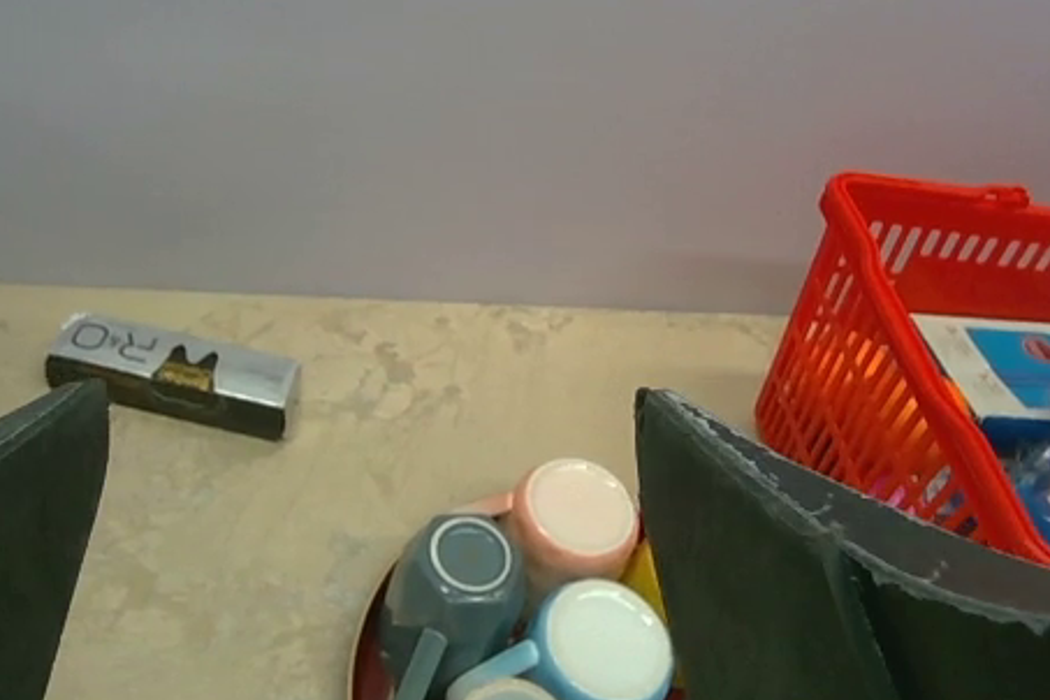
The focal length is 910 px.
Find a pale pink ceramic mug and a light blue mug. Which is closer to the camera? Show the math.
Pale pink ceramic mug: pixel (571, 513), depth ~ 57.3 cm
Light blue mug: pixel (596, 647), depth ~ 50.9 cm
Depths: 50.9 < 57.3
Closer: light blue mug
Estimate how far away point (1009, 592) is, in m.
0.068
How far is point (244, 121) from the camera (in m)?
0.689
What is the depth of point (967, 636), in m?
0.060
